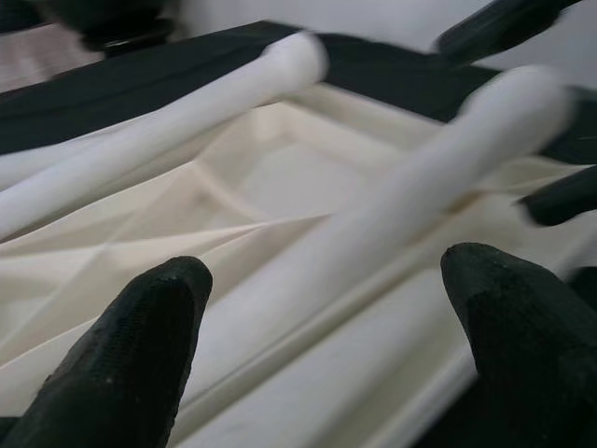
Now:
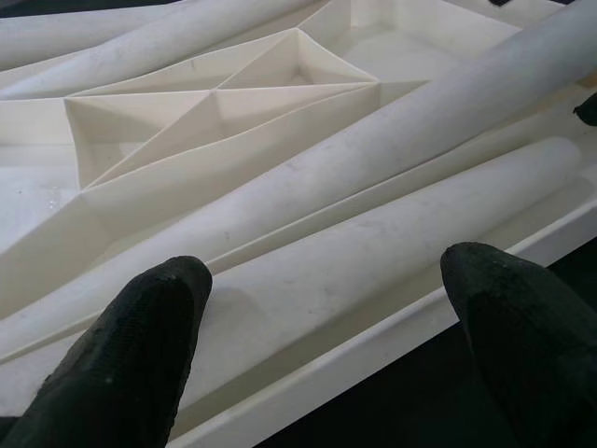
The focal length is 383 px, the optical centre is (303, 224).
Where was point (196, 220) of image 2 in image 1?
hidden
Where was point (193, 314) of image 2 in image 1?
on the gripper
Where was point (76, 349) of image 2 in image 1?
on the gripper
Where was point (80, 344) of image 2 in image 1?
on the gripper
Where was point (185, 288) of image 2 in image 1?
on the gripper
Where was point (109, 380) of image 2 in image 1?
on the gripper
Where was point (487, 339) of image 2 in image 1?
on the gripper
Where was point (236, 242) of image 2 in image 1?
hidden
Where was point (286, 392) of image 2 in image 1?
out of view
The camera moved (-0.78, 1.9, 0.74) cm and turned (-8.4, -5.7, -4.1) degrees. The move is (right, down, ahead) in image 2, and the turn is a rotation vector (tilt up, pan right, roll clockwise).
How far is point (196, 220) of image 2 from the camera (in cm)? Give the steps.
In image 1: hidden, so can't triangulate
Estimated depth ≈ 14.0 cm
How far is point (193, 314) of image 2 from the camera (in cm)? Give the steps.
In image 1: it moves with the camera, so can't triangulate
Estimated depth ≈ 8.6 cm
